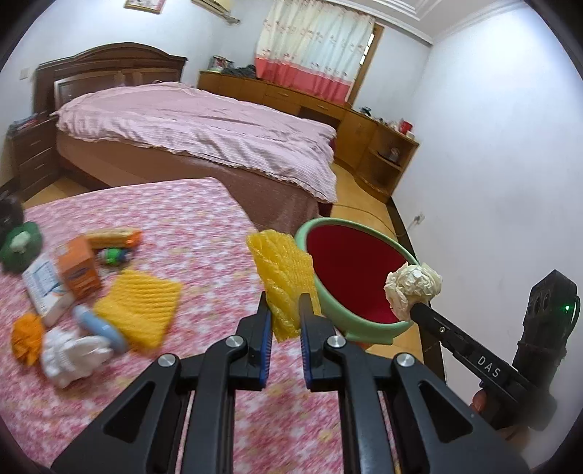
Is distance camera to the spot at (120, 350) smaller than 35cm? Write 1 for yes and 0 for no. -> 1
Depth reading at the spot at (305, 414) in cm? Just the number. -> 16.2
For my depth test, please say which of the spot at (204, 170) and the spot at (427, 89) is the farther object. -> spot at (427, 89)
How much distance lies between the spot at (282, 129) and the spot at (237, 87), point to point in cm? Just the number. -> 217.5
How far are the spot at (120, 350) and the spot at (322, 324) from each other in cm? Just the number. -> 19.0
